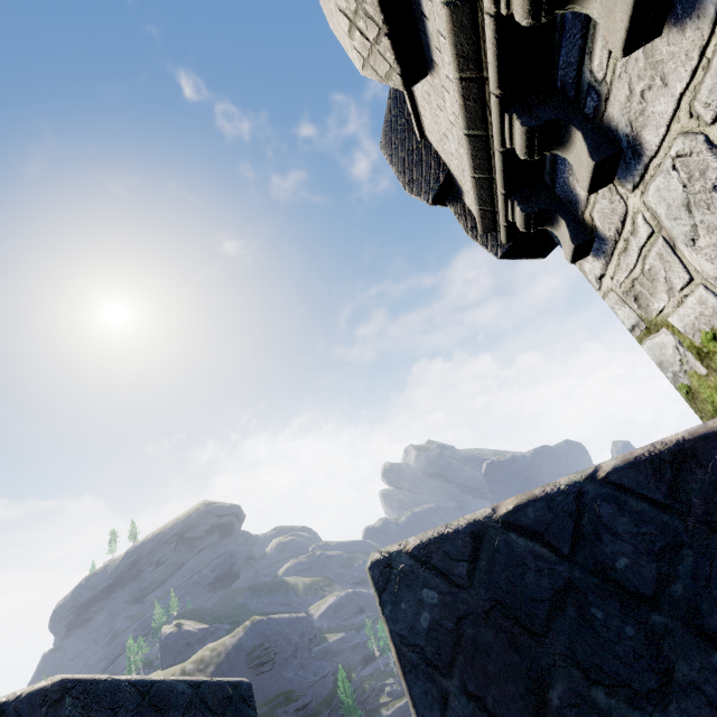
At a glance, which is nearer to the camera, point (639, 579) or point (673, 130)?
point (639, 579)

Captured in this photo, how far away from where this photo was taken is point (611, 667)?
0.94 metres

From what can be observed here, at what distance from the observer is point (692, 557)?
94 cm

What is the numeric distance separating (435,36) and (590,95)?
1.42m

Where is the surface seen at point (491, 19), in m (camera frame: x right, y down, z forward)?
(0.82, -2.10, 2.22)

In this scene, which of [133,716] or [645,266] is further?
[645,266]

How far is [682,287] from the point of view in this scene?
2.47 metres

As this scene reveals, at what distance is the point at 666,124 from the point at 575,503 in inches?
85.4

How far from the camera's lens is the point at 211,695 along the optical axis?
2217 mm

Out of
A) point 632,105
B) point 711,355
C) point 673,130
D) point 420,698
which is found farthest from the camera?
point 711,355

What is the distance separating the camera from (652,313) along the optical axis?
2.97 meters

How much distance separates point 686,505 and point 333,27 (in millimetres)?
5482

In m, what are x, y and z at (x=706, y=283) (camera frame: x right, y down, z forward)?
(2.19, -0.47, 2.25)

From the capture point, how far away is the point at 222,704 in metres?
2.25

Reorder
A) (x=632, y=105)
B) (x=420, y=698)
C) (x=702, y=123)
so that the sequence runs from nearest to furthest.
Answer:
(x=420, y=698) < (x=702, y=123) < (x=632, y=105)

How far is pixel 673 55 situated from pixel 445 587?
8.41ft

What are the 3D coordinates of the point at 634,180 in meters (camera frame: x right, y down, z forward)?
(1.84, -1.18, 2.38)

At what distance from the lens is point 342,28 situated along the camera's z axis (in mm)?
3623

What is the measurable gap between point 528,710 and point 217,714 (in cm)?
217

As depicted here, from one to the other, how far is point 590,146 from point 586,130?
14cm

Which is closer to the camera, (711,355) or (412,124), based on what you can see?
(711,355)

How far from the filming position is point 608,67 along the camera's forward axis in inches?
83.0

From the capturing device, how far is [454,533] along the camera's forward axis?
118cm
